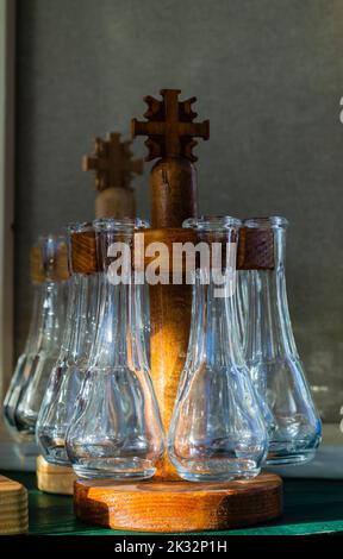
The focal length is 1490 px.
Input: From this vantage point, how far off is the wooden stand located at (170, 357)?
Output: 69.8 cm
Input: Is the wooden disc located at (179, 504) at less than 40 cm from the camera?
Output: no
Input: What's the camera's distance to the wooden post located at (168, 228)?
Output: 67.5 cm
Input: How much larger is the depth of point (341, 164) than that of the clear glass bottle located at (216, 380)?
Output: 25.7 cm
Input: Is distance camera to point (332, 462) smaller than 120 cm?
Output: yes
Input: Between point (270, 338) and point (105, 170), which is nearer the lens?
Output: point (270, 338)
